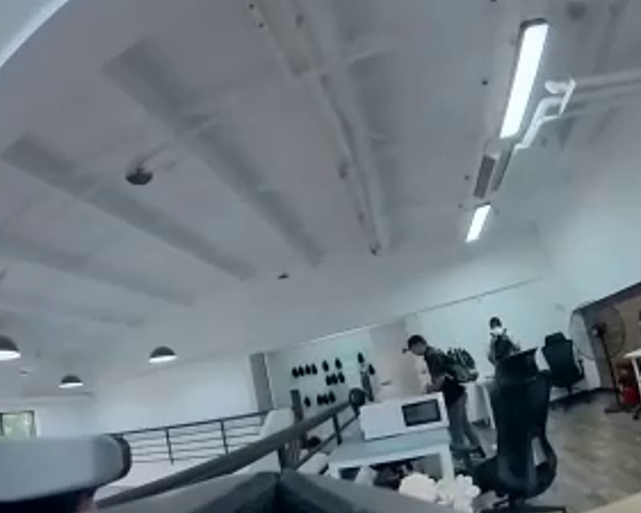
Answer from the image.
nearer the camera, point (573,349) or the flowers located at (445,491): The flowers located at (445,491)
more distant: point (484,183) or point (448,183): Point (448,183)
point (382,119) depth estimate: 10.6 ft
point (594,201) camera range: 12.2 ft
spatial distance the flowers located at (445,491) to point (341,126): 9.9 ft
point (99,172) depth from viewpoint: 9.6 ft
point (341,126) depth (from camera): 10.0 ft
